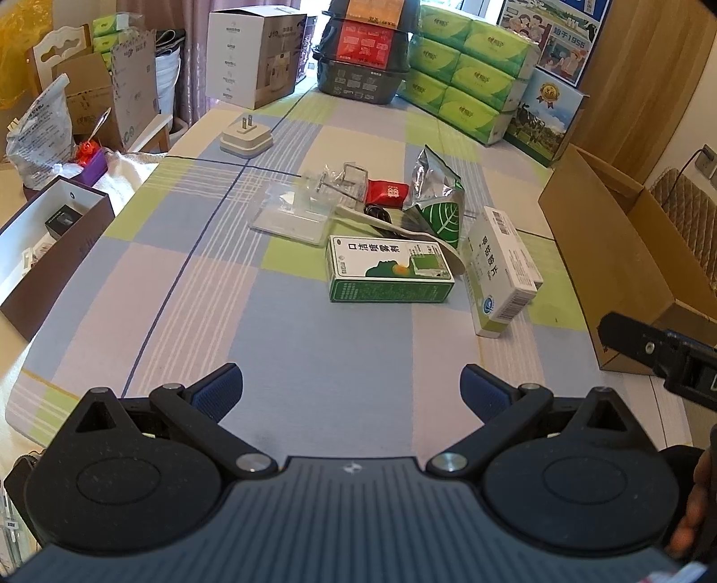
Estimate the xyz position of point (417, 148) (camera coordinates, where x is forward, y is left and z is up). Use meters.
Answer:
(0.545, -0.115, 0.240)

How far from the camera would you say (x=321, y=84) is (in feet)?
2.045

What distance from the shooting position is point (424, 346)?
0.290 m

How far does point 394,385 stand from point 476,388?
14.6 cm

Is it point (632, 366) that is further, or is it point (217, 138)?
point (217, 138)

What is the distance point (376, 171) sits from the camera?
467 millimetres

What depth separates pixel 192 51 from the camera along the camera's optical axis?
1177 mm

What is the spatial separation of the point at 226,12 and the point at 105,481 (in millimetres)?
657

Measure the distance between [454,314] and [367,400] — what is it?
0.132m

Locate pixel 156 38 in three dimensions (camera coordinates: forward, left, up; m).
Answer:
(0.986, 0.868, 1.096)

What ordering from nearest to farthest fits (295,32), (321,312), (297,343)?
(297,343) < (321,312) < (295,32)

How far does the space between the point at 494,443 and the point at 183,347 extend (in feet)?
0.806

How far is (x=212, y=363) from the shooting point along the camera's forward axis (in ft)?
0.791

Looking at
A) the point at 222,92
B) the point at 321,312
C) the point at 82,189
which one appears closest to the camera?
the point at 321,312

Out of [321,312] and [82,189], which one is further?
[82,189]

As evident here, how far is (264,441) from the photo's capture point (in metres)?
0.213

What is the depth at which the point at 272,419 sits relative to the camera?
0.736ft

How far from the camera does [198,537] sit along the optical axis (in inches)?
1.47

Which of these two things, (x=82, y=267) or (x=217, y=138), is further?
(x=217, y=138)

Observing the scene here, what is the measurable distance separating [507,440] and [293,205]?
356 millimetres

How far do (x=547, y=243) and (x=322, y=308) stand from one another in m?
0.371

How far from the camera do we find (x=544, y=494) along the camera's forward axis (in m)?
0.044

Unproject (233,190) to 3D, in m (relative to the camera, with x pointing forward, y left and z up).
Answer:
(0.382, 0.146, 0.116)
